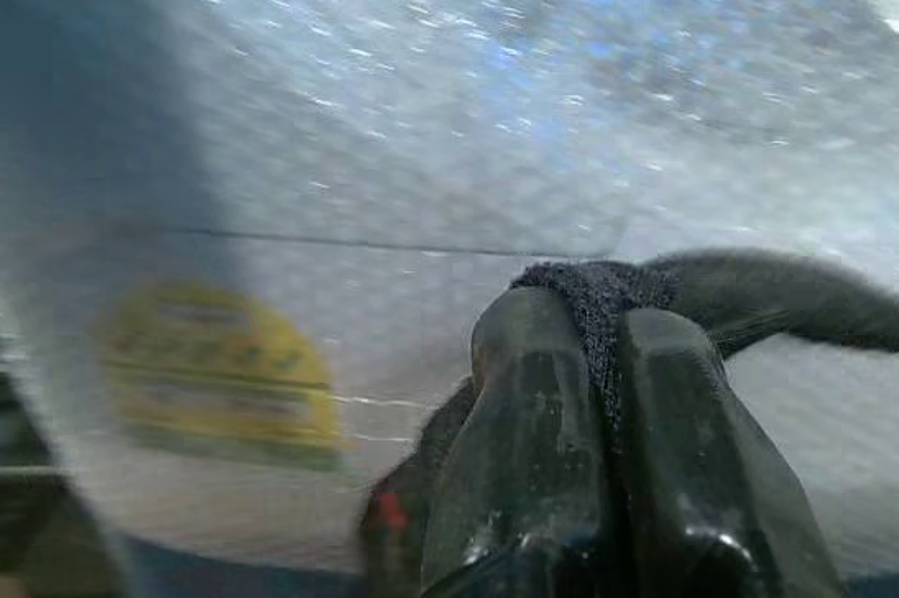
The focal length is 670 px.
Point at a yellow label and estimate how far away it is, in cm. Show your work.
Location: (214, 363)
Edges: (100, 357), (332, 384)
Apparent size = sqrt((332 - 100)^2 + (384 - 357)^2) = 234 px
Physical size ≈ 7.6 cm
Depth = focal length * physical size / apparent size = 670 * 7.6 / 234 = 21.8 cm
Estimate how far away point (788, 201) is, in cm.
20.0
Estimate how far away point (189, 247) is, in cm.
19.7
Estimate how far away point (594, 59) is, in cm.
18.2
